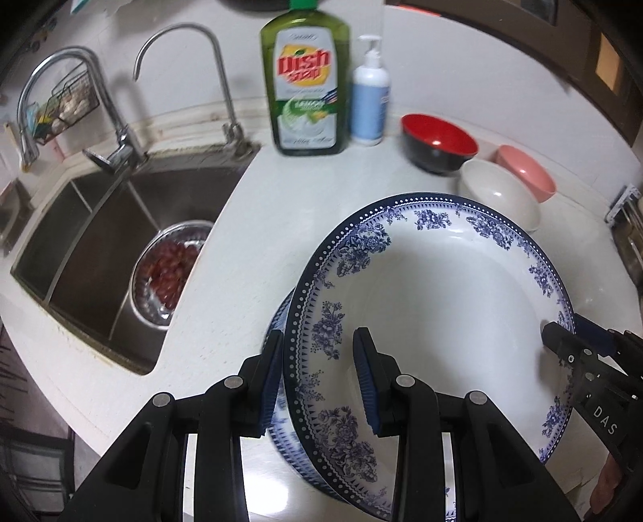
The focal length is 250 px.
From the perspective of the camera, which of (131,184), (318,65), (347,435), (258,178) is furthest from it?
(131,184)

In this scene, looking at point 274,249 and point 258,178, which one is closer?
point 274,249

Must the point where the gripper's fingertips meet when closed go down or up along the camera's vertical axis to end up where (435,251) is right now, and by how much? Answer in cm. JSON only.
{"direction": "up", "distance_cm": 4.8}

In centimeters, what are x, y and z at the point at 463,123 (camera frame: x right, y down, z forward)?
(24.6, -25.3, 30.9)

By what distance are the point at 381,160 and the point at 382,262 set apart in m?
0.25

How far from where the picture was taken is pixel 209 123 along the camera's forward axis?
0.38m

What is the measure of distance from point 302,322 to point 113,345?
49.8cm

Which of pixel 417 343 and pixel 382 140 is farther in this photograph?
pixel 382 140

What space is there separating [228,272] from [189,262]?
8.31 inches

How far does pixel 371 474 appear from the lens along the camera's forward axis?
0.08 metres

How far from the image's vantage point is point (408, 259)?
134mm

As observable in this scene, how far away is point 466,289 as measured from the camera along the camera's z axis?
0.13 metres

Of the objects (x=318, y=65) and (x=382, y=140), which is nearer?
(x=318, y=65)

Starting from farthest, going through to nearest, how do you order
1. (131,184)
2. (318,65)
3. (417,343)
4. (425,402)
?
(131,184) → (318,65) → (417,343) → (425,402)

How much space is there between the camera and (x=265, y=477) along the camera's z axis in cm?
13.3

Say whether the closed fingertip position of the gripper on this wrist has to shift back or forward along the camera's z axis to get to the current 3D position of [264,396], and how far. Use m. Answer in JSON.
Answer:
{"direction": "back", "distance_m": 0.058}

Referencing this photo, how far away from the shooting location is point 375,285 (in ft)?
0.41

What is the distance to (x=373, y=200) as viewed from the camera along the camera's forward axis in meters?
0.27

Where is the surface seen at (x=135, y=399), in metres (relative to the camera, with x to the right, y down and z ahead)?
(-0.167, 0.116, 0.157)

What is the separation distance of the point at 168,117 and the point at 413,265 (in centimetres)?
54.1

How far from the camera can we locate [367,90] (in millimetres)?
255

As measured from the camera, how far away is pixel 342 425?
3.59 inches

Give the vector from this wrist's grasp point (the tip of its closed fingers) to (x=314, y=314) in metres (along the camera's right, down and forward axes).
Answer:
(-0.002, -0.015, -0.016)

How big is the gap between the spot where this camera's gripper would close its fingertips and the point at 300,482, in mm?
119

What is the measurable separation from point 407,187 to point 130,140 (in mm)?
510

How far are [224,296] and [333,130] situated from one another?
0.797 ft

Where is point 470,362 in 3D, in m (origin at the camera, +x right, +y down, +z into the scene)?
(0.086, 0.051, 0.114)
